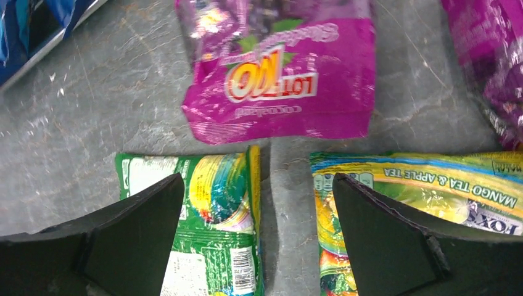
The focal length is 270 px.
> how far from the magenta bag seen at (282, 58) are the gripper tips right now
(Unit: inches)
Estimated at 2.8 in.
